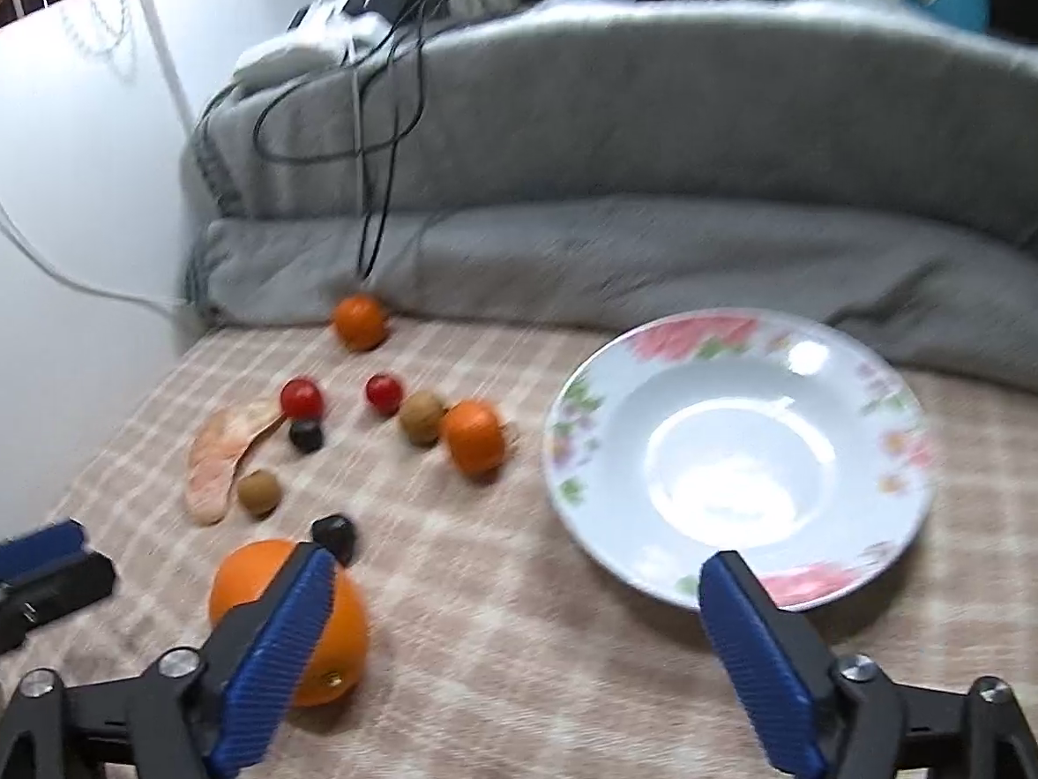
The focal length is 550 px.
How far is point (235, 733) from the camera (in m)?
0.061
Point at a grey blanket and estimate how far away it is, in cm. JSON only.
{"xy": [593, 161], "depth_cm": 32.9}
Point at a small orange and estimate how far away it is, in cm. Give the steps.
Pixel: (362, 324)
Edges: (348, 297), (373, 348)
Size in the image = √((373 - 348)² + (348 - 297)²) = 57 px
Real size ≈ 4.2 cm
Distance = focal length · real size / size in the image = 550 · 4.2 / 57 = 40.5 cm
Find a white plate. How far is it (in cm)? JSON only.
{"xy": [764, 436], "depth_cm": 25.3}
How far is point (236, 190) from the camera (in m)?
0.462
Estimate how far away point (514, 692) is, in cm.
19.1
